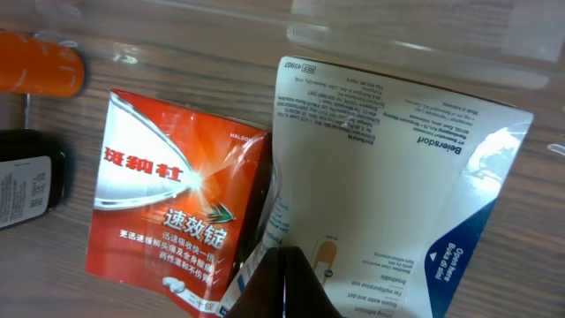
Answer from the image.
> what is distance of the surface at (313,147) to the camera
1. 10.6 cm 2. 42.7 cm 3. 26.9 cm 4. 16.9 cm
1
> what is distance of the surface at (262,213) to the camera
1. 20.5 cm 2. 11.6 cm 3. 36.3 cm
2
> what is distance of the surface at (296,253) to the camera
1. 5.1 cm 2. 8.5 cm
2
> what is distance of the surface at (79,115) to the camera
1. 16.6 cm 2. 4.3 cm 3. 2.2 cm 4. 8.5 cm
1
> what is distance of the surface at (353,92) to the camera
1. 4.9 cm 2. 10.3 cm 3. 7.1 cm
2
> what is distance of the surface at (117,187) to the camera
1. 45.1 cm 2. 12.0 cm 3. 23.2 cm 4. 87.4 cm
2
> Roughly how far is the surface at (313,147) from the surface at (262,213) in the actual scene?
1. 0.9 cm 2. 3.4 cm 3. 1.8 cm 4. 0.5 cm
2
